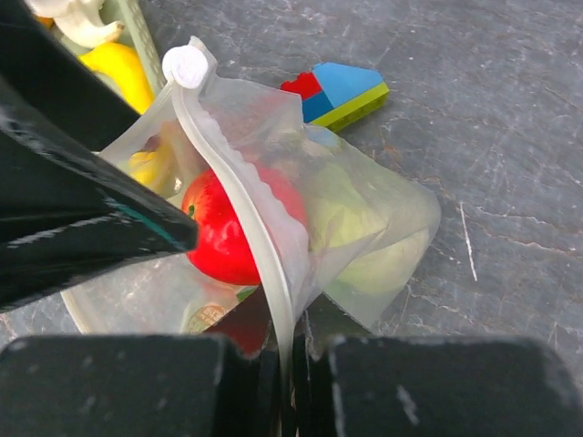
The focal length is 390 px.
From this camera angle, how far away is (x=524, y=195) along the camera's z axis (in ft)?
1.12

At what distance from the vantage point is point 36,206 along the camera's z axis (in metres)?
0.12

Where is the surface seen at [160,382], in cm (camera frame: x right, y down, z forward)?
(-1.0, 1.3, 3.1)

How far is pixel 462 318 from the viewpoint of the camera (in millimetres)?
336

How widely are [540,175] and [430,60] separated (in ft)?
0.46

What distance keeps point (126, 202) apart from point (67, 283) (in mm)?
36

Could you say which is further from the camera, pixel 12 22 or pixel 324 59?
pixel 324 59

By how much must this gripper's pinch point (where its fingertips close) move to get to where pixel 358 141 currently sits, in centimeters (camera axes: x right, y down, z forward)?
(6.1, -8.7, 20.6)

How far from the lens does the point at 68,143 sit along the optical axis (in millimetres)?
116

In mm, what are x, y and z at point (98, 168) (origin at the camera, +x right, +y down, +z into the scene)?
(-61, -16, 125)

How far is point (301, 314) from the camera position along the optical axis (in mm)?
91

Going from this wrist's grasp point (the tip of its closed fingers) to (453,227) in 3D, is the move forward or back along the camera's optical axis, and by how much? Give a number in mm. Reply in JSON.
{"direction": "forward", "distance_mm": 194}

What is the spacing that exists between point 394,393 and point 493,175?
361 mm

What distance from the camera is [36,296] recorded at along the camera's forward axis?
5.19 inches

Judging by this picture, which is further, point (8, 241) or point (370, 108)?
point (370, 108)

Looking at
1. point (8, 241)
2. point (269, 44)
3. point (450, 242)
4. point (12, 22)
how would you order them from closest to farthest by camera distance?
point (8, 241) → point (12, 22) → point (450, 242) → point (269, 44)

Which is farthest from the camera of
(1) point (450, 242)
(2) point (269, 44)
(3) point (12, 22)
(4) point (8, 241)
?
(2) point (269, 44)

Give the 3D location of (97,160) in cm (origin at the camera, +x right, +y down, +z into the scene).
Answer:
(-6.2, -1.8, 12.4)

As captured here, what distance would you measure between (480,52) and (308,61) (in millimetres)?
156

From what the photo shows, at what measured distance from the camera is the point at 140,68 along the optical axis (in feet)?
1.10

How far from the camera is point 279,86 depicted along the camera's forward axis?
366mm

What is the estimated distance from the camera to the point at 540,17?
1.159ft

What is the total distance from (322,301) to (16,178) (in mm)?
96

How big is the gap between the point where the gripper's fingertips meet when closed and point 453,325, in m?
0.24

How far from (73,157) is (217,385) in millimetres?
108

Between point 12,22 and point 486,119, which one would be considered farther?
point 486,119

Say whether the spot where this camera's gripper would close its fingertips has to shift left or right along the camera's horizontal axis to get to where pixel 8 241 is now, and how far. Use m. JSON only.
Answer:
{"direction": "left", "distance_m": 0.088}
